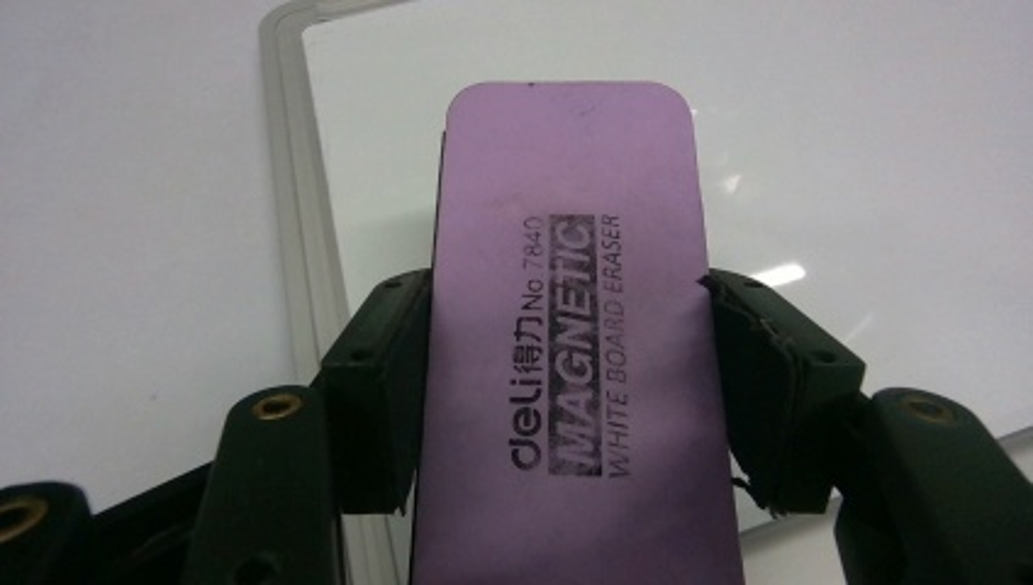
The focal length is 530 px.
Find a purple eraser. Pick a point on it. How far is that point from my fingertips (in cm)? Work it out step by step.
Where the fingertips would meet: pixel (561, 328), depth ≈ 11.4 cm
Purple eraser: pixel (576, 493), depth ≈ 7.6 cm
Ahead = object depth - fingertip depth = 7.6 - 11.4 = -3.8 cm
Right of the fingertips ≈ -0.1 cm
Down from the fingertips ≈ 2.1 cm
Total distance = √(ahead² + right² + down²) = √((-3.8)² + (-0.1)² + 2.1²) = 4.3 cm
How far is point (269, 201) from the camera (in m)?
0.191
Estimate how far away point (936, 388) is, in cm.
14.4
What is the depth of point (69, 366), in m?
0.164
